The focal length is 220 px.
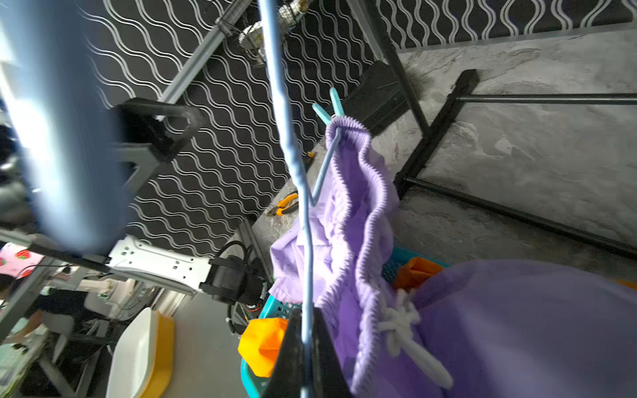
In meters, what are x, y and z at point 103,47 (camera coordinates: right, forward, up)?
(-0.445, 0.481, 0.297)

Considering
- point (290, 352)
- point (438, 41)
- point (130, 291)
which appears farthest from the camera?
point (130, 291)

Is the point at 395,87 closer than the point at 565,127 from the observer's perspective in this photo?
No

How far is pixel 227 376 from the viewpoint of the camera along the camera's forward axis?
49.8 cm

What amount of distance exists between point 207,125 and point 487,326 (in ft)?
2.305

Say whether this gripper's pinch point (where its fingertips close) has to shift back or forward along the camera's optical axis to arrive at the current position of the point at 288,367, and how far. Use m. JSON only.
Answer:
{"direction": "back", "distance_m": 0.032}

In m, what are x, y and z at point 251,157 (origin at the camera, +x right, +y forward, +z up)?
(-0.191, 0.743, 0.115)

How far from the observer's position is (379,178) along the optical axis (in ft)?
0.516

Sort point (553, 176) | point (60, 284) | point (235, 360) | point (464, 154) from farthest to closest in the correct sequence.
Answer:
point (60, 284) > point (235, 360) > point (464, 154) > point (553, 176)

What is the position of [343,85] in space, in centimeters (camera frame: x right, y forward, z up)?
(12.4, 79.6, 36.4)

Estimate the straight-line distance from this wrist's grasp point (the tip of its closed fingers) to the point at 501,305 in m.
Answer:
0.170

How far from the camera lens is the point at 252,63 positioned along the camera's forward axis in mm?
641

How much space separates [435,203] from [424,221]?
3.5 centimetres

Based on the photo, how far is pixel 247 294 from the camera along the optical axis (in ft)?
1.667

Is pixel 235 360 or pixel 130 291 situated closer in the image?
pixel 235 360

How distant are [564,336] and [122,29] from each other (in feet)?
2.584

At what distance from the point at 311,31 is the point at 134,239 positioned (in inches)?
27.55

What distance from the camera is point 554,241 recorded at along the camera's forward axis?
275 millimetres

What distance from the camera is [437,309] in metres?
0.212

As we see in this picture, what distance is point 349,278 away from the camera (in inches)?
4.80

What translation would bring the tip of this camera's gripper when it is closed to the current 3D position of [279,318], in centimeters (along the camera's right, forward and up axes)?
(-4.8, 26.2, -13.5)

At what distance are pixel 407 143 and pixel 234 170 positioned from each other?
0.523m

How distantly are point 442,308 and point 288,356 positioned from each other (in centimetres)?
19.9

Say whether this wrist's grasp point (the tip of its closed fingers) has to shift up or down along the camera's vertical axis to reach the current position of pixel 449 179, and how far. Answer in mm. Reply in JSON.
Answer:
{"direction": "up", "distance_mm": 76}

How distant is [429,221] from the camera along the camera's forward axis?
0.387 m

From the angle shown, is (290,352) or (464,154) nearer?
(290,352)

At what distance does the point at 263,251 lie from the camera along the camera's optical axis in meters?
0.651
